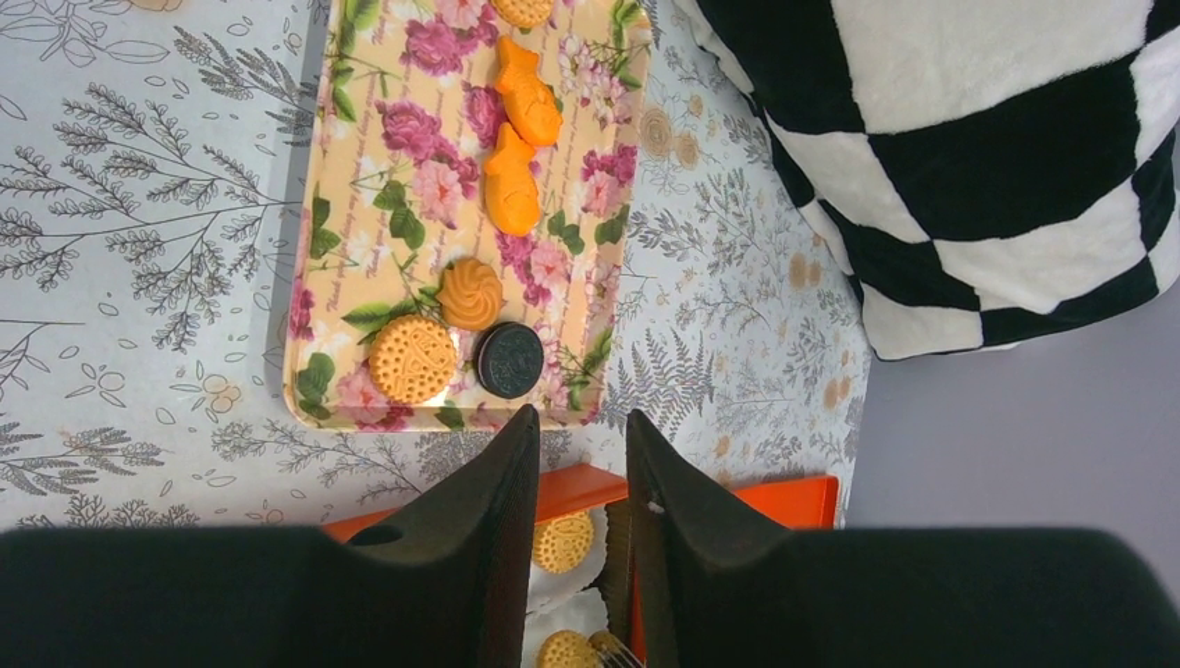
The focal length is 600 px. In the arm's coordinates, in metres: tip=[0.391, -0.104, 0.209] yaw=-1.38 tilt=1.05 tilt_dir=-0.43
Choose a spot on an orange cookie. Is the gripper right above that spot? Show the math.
Orange cookie: pixel (411, 354)
Where the gripper would land: (297, 352)
Gap right in the image ≈ 0.053 m
Gap up in the image ≈ -0.004 m
Image right, in the arm's axes = (cos(yaw), sin(yaw)) = (cos(-1.38), sin(-1.38)) = (0.190, -0.982)
Image up, in the arm's axes = (-sin(yaw), cos(yaw)) = (0.982, 0.190)
Move = gap right · image right + gap up · image up = 0.053 · (0.190, -0.982) + (-0.004) · (0.982, 0.190) = (0.006, -0.053) m
New position = tip + move = (0.391, -0.104) + (0.006, -0.053) = (0.397, -0.157) m
Length of the move = √(0.006² + (-0.053)²) = 0.053 m
Lined up (within 0.02 m)? 0.053 ≥ 0.02, so no
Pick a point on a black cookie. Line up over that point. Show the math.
Black cookie: pixel (509, 354)
Where the gripper would land: (297, 352)
Gap right in the image ≈ 0.117 m
Gap up in the image ≈ -0.009 m
Image right, in the arm's axes = (cos(yaw), sin(yaw)) = (cos(-1.38), sin(-1.38)) = (0.190, -0.982)
Image up, in the arm's axes = (-sin(yaw), cos(yaw)) = (0.982, 0.190)
Move = gap right · image right + gap up · image up = 0.117 · (0.190, -0.982) + (-0.009) · (0.982, 0.190) = (0.013, -0.117) m
New position = tip + move = (0.391, -0.104) + (0.013, -0.117) = (0.404, -0.221) m
Length of the move = √(0.013² + (-0.117)²) = 0.118 m
Already lined up (within 0.02 m)? 0.118 ≥ 0.02, so no
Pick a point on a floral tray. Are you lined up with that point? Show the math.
Floral tray: pixel (411, 110)
Where the gripper would land: (297, 352)
Gap right in the image ≈ 0.060 m
Gap up in the image ≈ 0.124 m
Image right, in the arm's axes = (cos(yaw), sin(yaw)) = (cos(-1.38), sin(-1.38)) = (0.190, -0.982)
Image up, in the arm's axes = (-sin(yaw), cos(yaw)) = (0.982, 0.190)
Move = gap right · image right + gap up · image up = 0.060 · (0.190, -0.982) + 0.124 · (0.982, 0.190) = (0.133, -0.035) m
New position = tip + move = (0.391, -0.104) + (0.133, -0.035) = (0.524, -0.139) m
Length of the move = √(0.133² + (-0.035)²) = 0.138 m
Lined up (within 0.02 m)? 0.138 ≥ 0.02, so no
